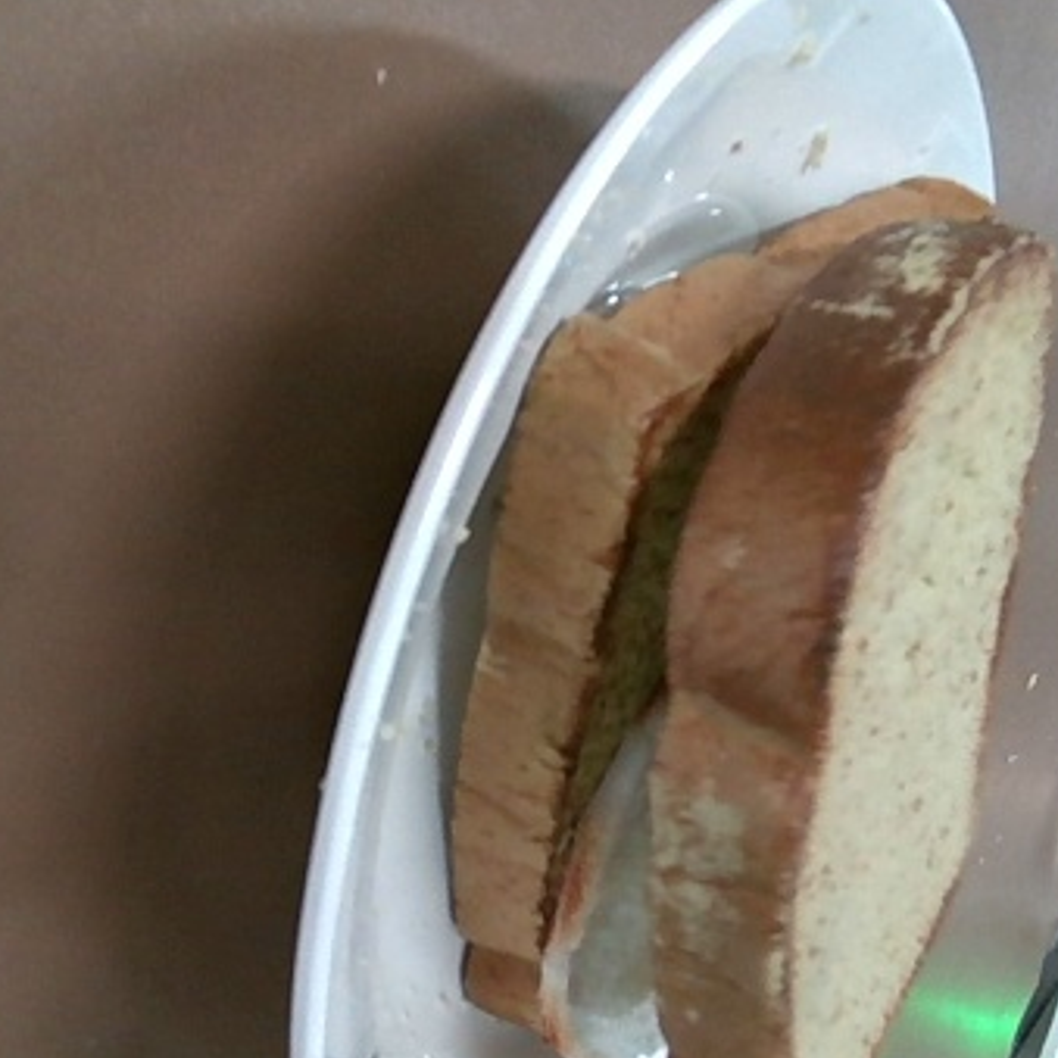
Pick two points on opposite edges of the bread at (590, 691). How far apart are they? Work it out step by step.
Real span ≈ 12.1 cm
Endpoints: (466, 986), (787, 227)
Apparent span = sqrt((787 - 466)^2 + (986 - 227)^2) = 824 px
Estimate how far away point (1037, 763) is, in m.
0.620
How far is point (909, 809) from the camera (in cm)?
18.2
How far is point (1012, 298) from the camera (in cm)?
15.6
